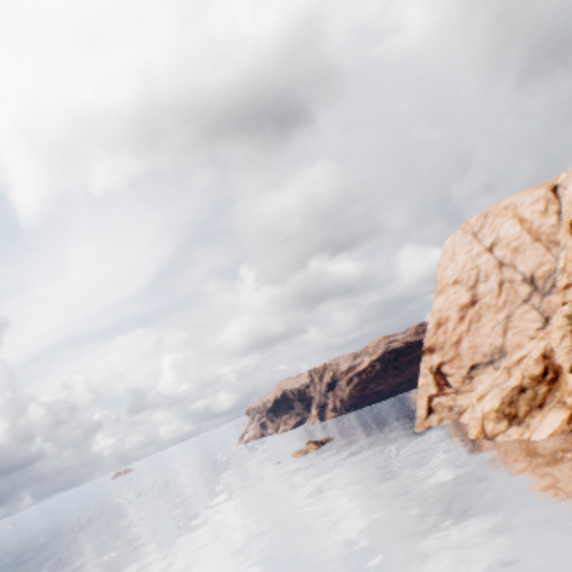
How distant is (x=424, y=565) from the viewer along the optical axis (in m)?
36.9

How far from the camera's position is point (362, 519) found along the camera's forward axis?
173 feet

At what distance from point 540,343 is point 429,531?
3035cm

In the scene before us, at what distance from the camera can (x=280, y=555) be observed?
49.9m

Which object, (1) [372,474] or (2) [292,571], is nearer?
(2) [292,571]

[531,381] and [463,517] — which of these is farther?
[531,381]

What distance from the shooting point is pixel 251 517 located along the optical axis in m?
70.5

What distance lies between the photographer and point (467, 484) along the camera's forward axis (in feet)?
170

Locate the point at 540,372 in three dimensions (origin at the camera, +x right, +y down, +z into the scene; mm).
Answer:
(25810, 9918, 62967)

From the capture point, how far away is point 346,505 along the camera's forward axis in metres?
59.6

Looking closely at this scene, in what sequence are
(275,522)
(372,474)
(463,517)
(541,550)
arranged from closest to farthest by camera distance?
(541,550), (463,517), (275,522), (372,474)

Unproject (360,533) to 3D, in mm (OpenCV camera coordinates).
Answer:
(6587, 22482, 48521)

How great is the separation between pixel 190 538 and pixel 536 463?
147ft

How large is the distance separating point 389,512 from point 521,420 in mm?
19800

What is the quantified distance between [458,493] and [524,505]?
8.73m

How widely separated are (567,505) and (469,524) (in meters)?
6.45

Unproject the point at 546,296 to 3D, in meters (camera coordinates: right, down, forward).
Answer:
(35.00, 2.82, 85.75)

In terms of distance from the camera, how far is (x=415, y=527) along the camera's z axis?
1774 inches

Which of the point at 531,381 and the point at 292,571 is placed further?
the point at 531,381

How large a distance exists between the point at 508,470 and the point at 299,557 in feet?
66.3

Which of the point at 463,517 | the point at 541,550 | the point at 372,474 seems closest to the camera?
the point at 541,550

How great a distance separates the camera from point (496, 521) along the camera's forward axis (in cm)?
4084

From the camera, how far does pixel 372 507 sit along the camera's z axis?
55.4 m
